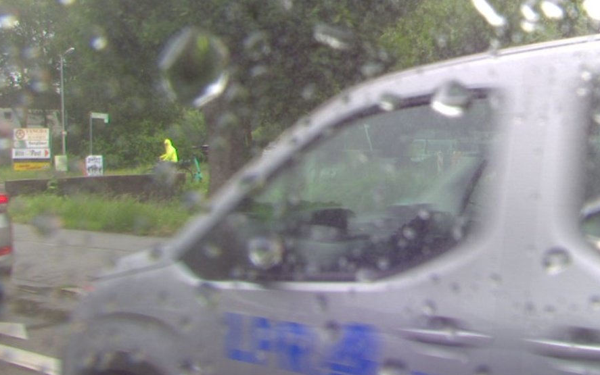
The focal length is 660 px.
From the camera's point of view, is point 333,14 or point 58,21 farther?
point 58,21

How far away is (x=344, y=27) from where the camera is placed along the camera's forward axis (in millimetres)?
10429

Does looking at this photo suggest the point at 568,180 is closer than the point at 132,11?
Yes

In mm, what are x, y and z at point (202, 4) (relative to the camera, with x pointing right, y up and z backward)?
(-1486, 2806, -11012)

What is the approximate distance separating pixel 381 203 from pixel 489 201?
38 centimetres

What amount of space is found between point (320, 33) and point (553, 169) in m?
9.24

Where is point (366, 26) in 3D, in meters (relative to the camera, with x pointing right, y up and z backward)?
(1.08, 2.51, -10.67)

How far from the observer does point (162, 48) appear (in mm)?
12253

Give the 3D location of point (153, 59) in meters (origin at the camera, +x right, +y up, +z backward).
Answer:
(-2.49, 2.18, -12.39)

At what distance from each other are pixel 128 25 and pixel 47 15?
143ft

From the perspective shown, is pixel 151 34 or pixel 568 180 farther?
pixel 151 34

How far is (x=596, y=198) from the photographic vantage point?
4.85 feet

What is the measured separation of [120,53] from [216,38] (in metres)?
2.55

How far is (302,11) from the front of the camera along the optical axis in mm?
10395

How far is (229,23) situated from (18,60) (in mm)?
45212

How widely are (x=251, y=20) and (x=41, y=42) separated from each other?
55.7 m

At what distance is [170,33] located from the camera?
35.6 ft

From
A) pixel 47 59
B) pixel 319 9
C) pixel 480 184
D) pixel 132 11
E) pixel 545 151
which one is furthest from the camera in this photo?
pixel 47 59

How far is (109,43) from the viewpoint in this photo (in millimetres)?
12669

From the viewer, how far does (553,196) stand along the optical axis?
156 centimetres

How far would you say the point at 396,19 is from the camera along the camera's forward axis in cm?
1116

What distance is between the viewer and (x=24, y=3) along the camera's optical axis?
50.9 meters

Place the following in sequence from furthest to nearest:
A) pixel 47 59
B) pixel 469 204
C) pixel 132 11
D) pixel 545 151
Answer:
pixel 47 59
pixel 132 11
pixel 469 204
pixel 545 151
